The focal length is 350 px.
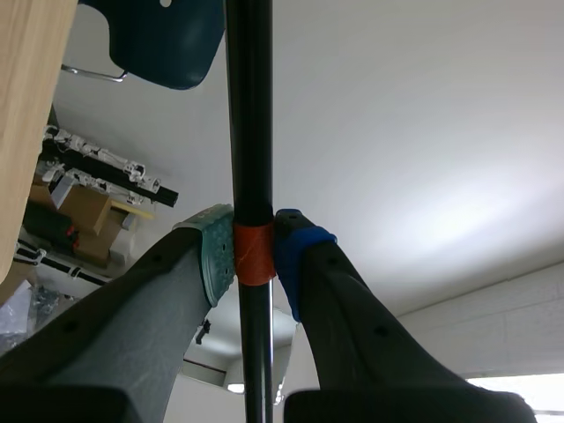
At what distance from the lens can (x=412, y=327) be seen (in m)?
2.28

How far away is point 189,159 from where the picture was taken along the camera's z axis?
1.67m

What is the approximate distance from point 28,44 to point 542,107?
1276mm

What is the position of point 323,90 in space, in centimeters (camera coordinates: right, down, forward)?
(12.6, -41.7, 120.1)

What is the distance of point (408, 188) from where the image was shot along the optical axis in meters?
1.46

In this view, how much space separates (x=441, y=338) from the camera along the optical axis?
2009 millimetres

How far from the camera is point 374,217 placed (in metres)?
1.68

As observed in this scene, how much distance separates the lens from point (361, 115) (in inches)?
48.86

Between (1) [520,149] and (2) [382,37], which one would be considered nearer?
(2) [382,37]

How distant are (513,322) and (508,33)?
1.34 meters

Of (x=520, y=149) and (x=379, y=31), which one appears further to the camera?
(x=520, y=149)

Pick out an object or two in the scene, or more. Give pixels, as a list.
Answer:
- electroscope [254,256]

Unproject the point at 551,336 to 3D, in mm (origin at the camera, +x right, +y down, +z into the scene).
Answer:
(1126, 540, 1453)

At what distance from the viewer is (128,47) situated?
2.410ft

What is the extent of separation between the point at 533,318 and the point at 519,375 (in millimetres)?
262

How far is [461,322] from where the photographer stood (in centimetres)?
192.2

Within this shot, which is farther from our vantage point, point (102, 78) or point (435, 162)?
point (435, 162)

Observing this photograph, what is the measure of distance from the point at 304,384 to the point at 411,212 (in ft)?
4.86
